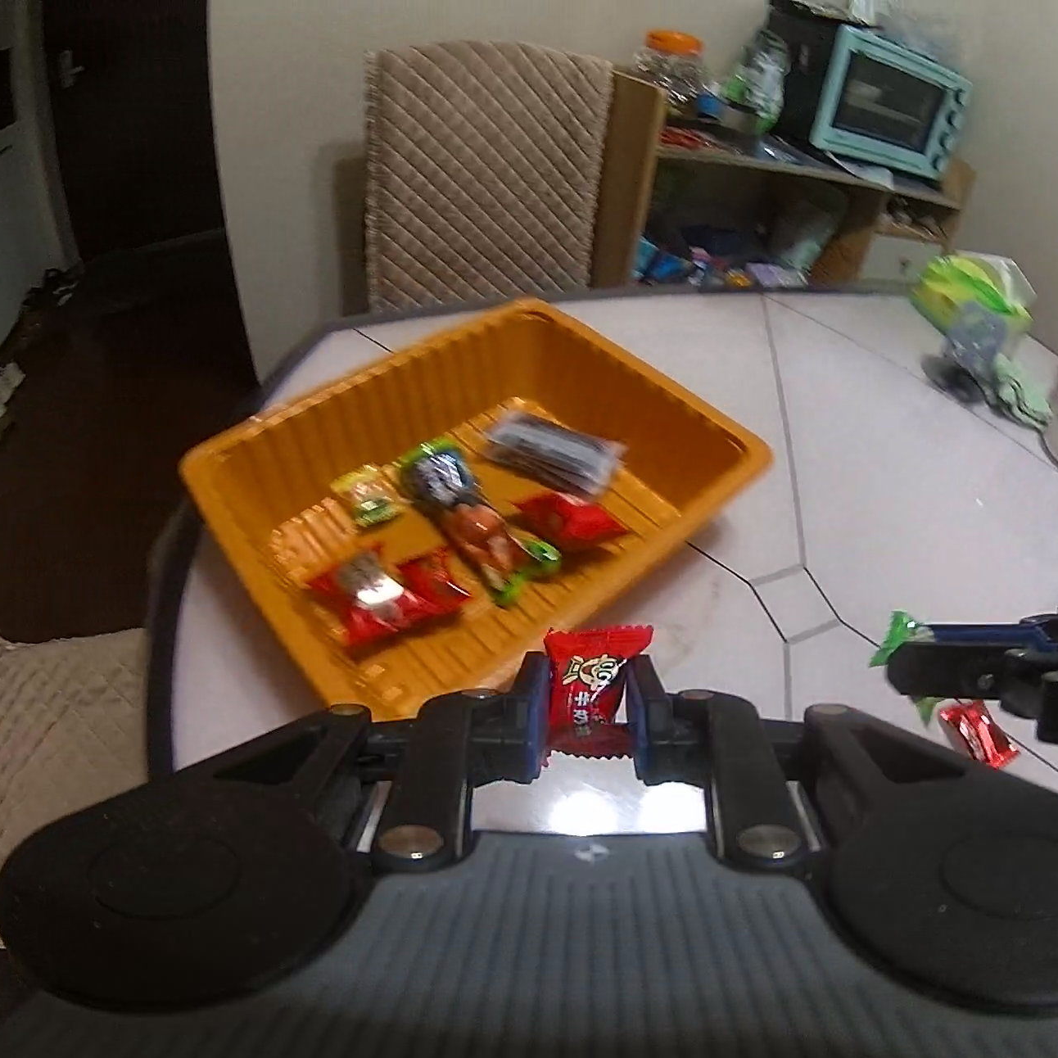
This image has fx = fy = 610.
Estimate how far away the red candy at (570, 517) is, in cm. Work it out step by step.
True size ≈ 3.1 cm
Edge pixels: (553, 544), (582, 499)
Size in the image = √((582 - 553)² + (544 - 499)²) = 54 px
Depth = focal length × true size / size in the image = 610 × 3.1 / 54 = 35.0 cm
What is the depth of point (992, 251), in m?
1.15
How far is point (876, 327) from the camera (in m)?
0.65
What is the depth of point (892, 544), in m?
0.41
